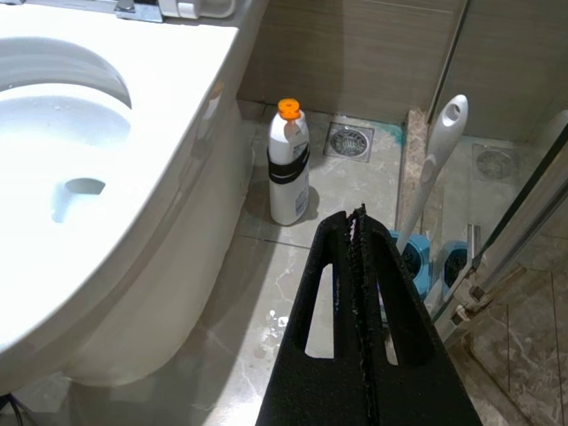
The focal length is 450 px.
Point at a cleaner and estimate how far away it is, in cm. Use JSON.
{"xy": [287, 166], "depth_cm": 70.9}
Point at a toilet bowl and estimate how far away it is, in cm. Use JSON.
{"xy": [0, 206], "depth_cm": 56.3}
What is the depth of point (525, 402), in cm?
67.6
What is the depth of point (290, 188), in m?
0.756
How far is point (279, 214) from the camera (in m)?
0.827
